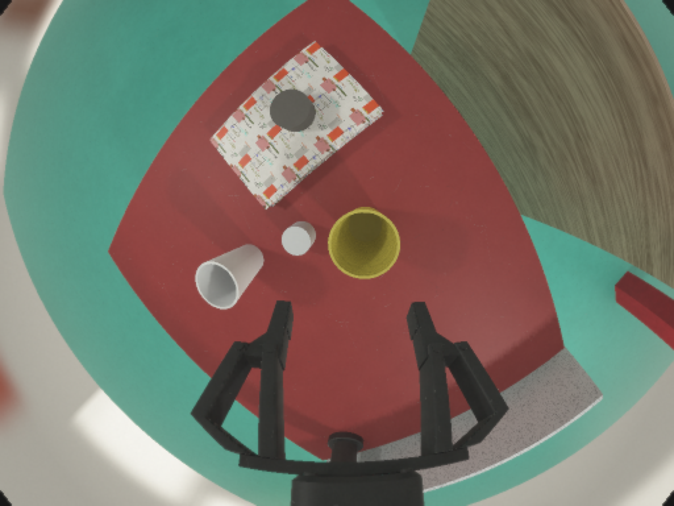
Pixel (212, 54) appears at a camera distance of 891 mm.
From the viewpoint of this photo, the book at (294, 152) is 309 mm away.
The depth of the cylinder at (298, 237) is 336 mm.
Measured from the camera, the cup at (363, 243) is 353 mm away.
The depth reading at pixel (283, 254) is 384 mm.
